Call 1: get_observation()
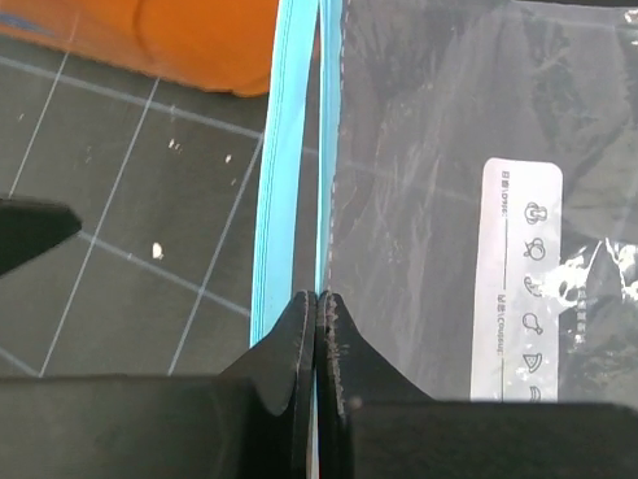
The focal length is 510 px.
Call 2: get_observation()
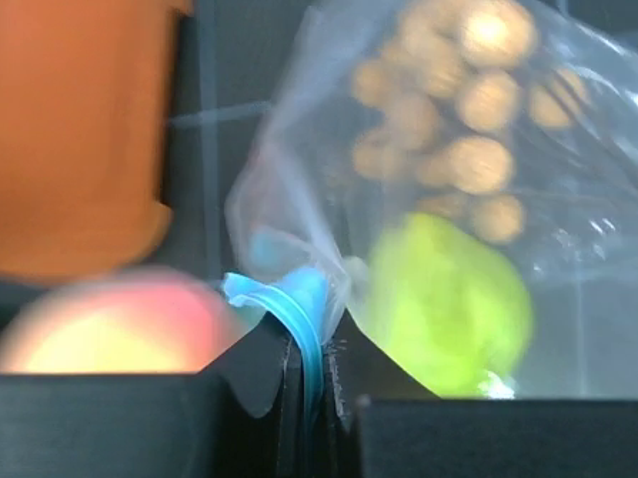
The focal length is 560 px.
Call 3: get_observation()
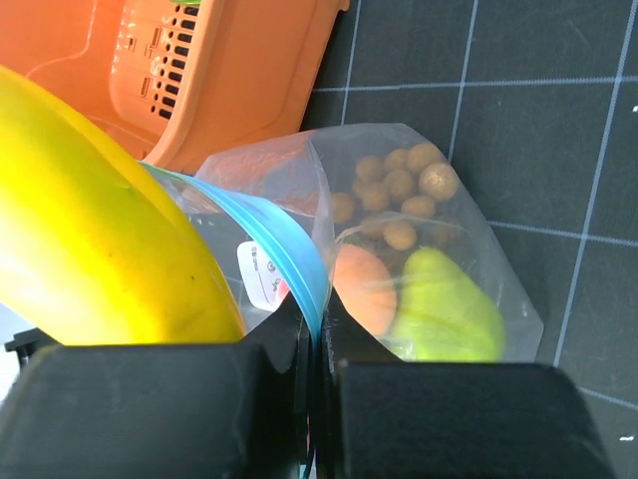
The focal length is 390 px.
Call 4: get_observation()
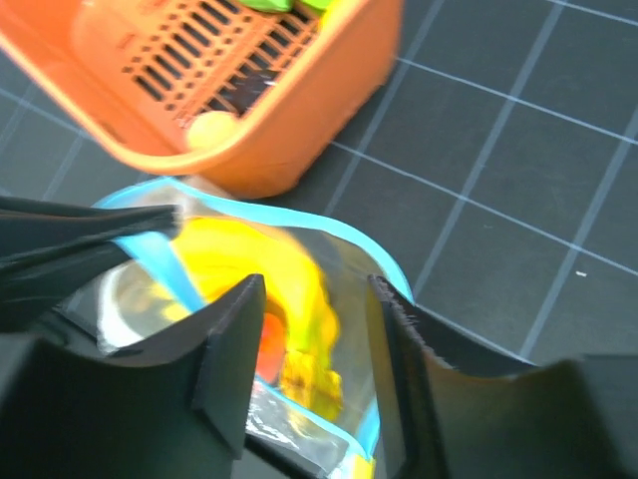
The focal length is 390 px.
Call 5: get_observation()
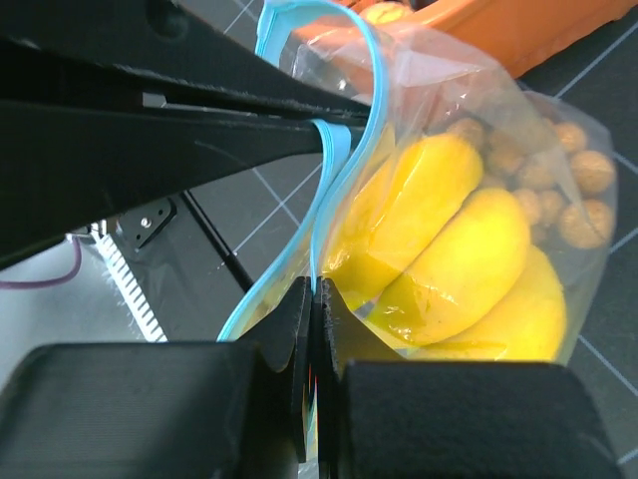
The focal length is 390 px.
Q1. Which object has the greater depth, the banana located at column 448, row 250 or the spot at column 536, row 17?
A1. the spot at column 536, row 17

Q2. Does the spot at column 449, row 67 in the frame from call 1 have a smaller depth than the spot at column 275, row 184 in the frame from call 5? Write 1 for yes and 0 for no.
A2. 1

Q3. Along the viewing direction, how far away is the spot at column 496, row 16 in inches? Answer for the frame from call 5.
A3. around 7.6 in

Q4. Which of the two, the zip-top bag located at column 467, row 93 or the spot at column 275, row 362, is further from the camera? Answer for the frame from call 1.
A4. the zip-top bag located at column 467, row 93

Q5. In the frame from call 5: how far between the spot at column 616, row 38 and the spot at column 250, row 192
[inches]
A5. around 12.9 in

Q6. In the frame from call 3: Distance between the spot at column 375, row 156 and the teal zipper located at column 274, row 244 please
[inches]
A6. around 9.8 in

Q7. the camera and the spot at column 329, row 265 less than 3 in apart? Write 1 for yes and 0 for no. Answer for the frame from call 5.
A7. 0

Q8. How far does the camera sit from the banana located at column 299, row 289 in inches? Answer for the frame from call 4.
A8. around 9.7 in

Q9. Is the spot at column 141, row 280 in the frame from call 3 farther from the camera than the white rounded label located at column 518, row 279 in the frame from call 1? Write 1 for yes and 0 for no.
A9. 0

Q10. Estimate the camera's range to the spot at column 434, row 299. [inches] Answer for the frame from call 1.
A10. around 10.6 in

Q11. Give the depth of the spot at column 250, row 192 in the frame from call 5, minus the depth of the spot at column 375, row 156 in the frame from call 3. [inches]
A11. 2.4 in

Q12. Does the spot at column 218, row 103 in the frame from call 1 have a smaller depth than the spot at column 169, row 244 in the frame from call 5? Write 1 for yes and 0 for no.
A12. 1

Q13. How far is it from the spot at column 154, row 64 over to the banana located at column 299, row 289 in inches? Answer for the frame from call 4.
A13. around 13.3 in

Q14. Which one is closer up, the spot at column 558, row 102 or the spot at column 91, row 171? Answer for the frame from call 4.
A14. the spot at column 558, row 102

